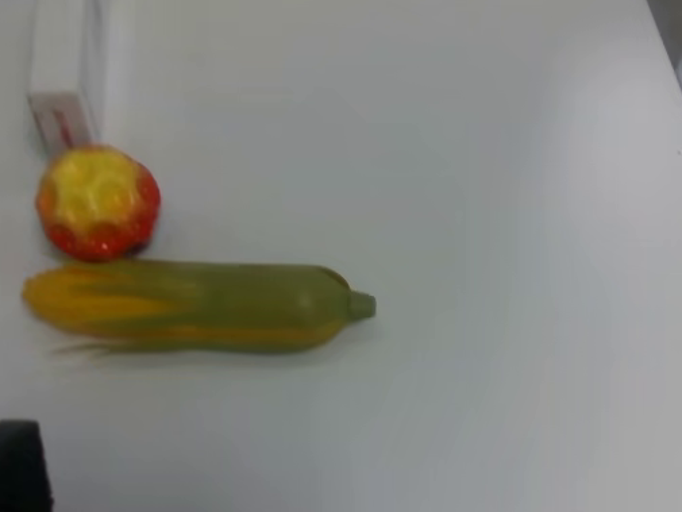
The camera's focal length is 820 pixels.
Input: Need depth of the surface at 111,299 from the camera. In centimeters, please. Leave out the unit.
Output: 46.3
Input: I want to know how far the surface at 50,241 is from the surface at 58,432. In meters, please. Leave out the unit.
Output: 0.110
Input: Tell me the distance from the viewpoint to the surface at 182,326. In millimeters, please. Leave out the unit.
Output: 458
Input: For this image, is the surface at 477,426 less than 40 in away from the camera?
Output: yes
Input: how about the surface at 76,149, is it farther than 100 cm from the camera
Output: no
